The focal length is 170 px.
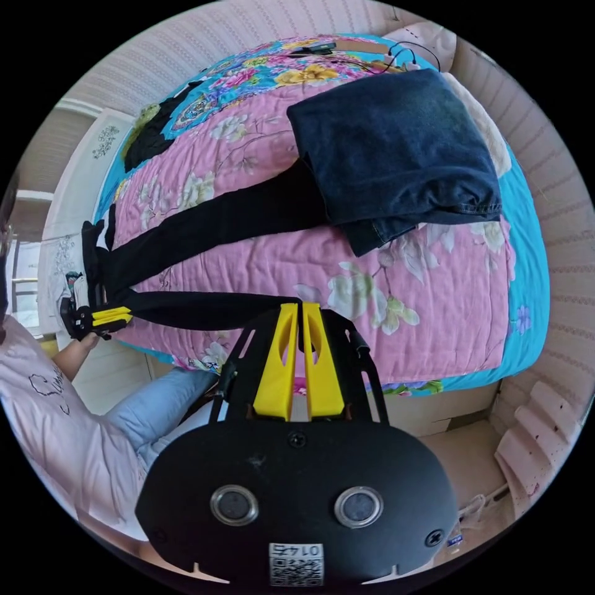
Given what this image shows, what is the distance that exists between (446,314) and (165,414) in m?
0.761

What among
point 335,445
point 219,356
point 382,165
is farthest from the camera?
point 219,356

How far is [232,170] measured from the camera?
0.316m

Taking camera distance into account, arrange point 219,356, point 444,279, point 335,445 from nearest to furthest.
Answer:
point 335,445 → point 444,279 → point 219,356

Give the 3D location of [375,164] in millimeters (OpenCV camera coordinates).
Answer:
(100, -181, 170)

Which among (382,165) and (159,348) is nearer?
(382,165)

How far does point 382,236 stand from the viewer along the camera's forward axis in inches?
8.42

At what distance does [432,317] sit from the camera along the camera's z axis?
0.784 feet

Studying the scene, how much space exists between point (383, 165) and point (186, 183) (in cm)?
49.3

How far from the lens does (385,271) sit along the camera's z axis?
10.25 inches

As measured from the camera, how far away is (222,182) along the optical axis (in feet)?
1.069

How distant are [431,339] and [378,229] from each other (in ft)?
0.665

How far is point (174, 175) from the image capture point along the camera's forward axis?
0.368 meters

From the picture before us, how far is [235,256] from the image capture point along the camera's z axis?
320 mm

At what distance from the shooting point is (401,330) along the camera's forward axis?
10.03 inches

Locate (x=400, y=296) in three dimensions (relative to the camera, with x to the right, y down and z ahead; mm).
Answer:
(166, -11, 254)

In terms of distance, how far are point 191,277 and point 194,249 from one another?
0.067 metres

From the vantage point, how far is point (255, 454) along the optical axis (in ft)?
0.128

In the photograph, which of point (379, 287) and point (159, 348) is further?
point (159, 348)

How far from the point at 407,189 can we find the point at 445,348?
26.1cm

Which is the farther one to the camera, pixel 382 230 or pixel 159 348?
pixel 159 348

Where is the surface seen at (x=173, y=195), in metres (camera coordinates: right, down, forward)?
(-0.373, -0.321, 0.377)

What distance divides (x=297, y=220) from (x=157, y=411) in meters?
0.644
